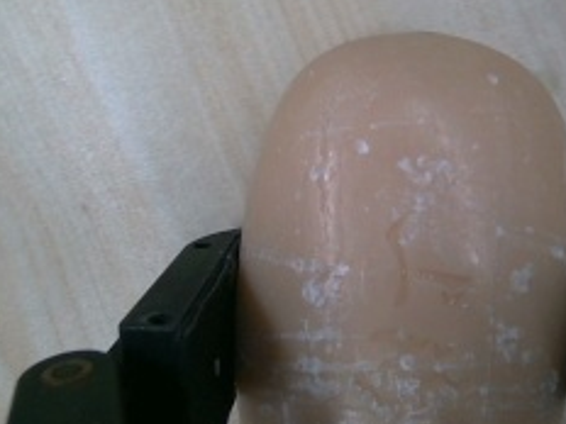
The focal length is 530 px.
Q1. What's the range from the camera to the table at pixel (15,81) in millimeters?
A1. 113 millimetres.

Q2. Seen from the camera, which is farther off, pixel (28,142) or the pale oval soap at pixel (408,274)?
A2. Looks like pixel (28,142).

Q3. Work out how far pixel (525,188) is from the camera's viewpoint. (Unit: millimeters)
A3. About 70 millimetres from the camera.

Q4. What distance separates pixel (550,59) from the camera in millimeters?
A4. I'd estimate 102 millimetres.

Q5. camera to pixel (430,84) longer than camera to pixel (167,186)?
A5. No.

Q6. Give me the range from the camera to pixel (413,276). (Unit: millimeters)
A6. 67 millimetres from the camera.

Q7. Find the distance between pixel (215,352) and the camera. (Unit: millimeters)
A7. About 76 millimetres.

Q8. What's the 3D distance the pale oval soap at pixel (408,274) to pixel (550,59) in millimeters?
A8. approx 64 millimetres

